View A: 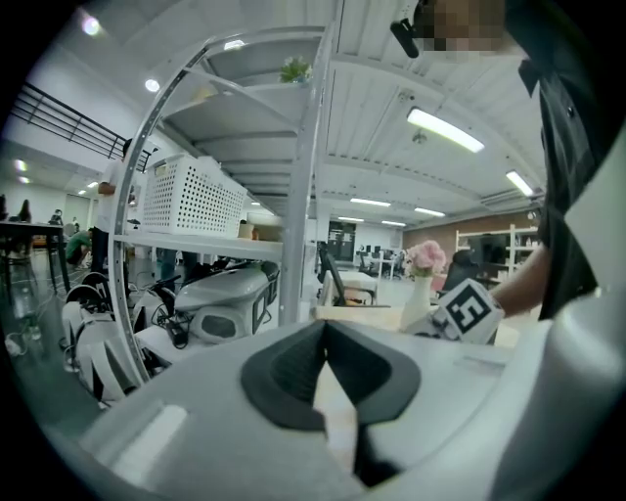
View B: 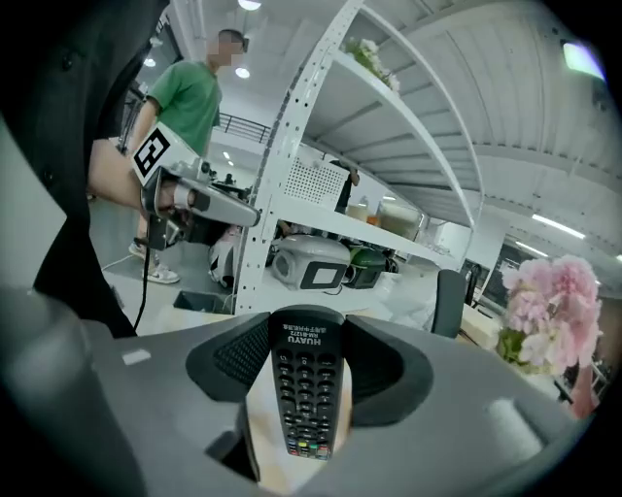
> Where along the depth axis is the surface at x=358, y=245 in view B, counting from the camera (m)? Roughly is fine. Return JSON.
{"estimate_m": 0.9}
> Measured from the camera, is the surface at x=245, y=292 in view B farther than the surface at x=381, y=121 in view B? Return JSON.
{"estimate": false}
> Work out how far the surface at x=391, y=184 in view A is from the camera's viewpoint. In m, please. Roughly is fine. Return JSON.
{"estimate_m": 3.5}
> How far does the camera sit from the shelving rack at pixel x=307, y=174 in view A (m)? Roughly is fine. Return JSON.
{"estimate_m": 0.2}
